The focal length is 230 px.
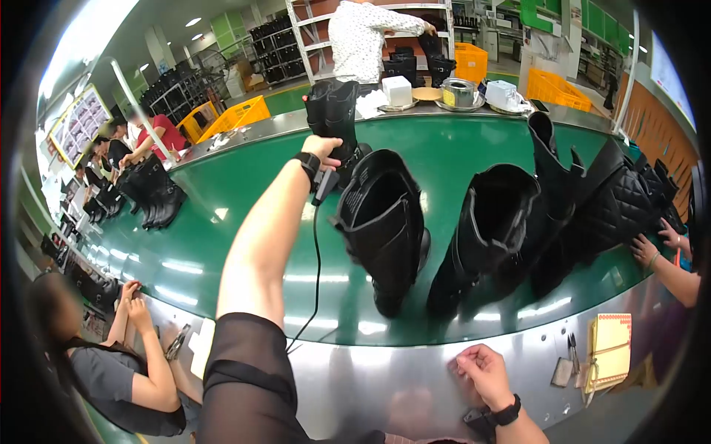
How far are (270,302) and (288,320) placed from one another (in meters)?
0.30

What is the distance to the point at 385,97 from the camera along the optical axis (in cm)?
91.2

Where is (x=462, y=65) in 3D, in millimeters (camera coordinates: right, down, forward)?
(1102, -1665, 1876)

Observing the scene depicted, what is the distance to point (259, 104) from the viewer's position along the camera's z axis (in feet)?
4.94

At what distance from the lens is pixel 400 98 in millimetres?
852

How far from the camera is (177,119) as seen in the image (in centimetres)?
246.3

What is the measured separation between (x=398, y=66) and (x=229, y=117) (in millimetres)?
1548

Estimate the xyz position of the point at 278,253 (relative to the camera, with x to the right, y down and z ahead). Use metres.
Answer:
(-0.103, 0.043, 0.266)

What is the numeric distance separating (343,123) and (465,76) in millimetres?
2397

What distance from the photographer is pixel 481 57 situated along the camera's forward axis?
5.691 ft

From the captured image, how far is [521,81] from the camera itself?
63.28 inches

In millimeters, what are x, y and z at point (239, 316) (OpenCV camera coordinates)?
(-121, 97, 188)

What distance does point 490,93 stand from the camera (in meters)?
0.80

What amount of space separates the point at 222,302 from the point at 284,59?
5.21 m

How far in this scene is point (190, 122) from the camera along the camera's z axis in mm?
2200

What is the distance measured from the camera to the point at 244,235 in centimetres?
24.3
